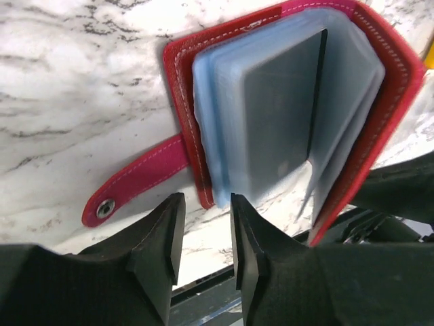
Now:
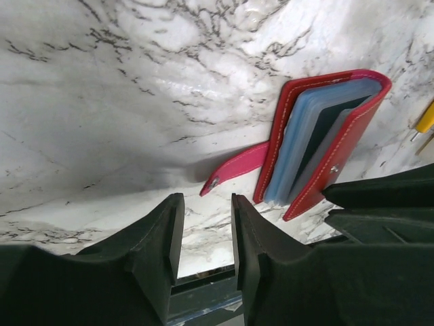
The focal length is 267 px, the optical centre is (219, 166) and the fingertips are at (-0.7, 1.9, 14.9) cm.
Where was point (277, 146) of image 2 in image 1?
[195, 137]
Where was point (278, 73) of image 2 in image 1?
[141, 34]
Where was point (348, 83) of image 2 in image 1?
[278, 23]
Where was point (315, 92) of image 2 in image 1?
[221, 49]
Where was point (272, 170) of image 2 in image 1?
[206, 167]
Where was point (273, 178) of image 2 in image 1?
[214, 177]
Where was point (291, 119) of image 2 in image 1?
[197, 98]
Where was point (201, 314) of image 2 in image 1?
[200, 323]
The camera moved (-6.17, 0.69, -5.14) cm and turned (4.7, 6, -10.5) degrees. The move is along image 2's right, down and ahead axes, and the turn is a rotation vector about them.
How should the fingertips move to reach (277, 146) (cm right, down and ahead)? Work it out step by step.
Same point in image 1: (195, 137)
Lens distortion: small
With the camera's turn undone = (195, 137) rotated by (-4.7, -6, 10.5) degrees = (171, 152)
Shift in x = 171 − 277 = -106 px
Pixels from centre = 171 − 219 = -48 px
Depth = (focal length × move right − pixels from centre × move ahead) / shift = (267 × (-6.17) − (-48) × (-5.14)) / (-106) = (-1647.39 − 246.72) / (-106) = -1894.11 / (-106) = 17.9 cm
Right of the camera = (x − centre x) × depth / focal length = (277 − 219) × 17.9 / 267 = 3.9 cm
Down from the camera = (y − centre y) × depth / focal length = (146 − 166) × 17.9 / 267 = -1.3 cm
Offset = (right, down, depth) − fingertips = (3.9, -1.3, 17.9) − (-0.7, 1.9, 14.9) = (4.6, -3.2, 3.0) cm
If I closed now, would that point be between the fingertips? no
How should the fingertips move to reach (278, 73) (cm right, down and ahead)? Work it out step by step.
Same point in image 1: (141, 34)
Lens distortion: small
With the camera's turn undone = (141, 34) rotated by (-4.7, -6, 10.5) degrees = (137, 42)
Shift in x = 137 − 278 = -141 px
Pixels from centre = 137 − 219 = -82 px
Depth = (focal length × move right − pixels from centre × move ahead) / shift = (267 × (-6.17) − (-82) × (-5.14)) / (-141) = (-1647.39 − 421.48) / (-141) = -2068.87 / (-141) = 14.7 cm
Right of the camera = (x − centre x) × depth / focal length = (278 − 219) × 14.7 / 267 = 3.2 cm
Down from the camera = (y − centre y) × depth / focal length = (73 − 166) × 14.7 / 267 = -5.1 cm
Offset = (right, down, depth) − fingertips = (3.2, -5.1, 14.7) − (-0.7, 1.9, 14.9) = (3.9, -7.0, -0.2) cm
If I closed now, would that point be between the fingertips? no
